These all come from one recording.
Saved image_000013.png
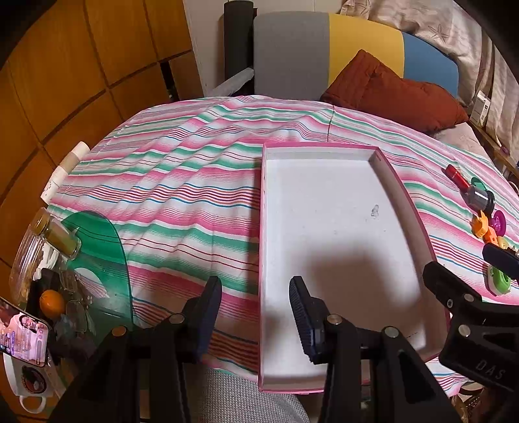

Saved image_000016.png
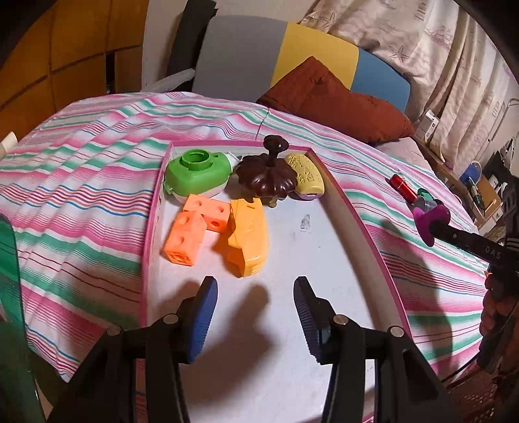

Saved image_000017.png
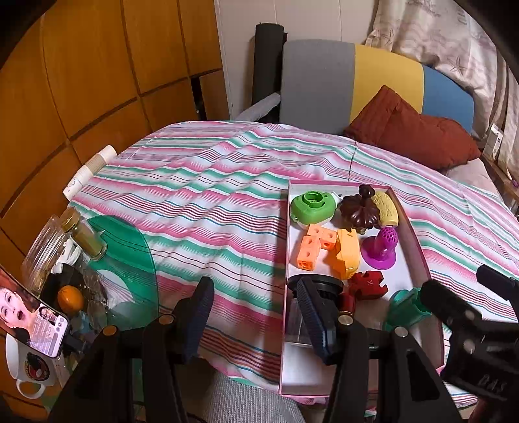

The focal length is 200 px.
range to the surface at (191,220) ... 0.31 meters
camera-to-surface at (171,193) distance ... 0.37 meters
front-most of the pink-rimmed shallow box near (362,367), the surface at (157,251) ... the pink-rimmed shallow box near (362,367)
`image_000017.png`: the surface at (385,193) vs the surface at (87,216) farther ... the surface at (87,216)
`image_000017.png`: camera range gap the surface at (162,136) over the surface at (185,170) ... 0.19 meters
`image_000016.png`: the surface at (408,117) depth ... 0.89 meters
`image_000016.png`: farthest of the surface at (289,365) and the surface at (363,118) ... the surface at (363,118)
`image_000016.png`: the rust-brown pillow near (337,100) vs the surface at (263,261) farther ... the rust-brown pillow near (337,100)
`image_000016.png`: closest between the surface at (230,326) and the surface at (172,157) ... the surface at (230,326)
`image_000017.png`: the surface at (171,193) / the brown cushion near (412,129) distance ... 0.69 meters
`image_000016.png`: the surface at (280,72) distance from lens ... 0.71 meters
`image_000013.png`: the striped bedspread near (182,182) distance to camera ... 0.29 meters
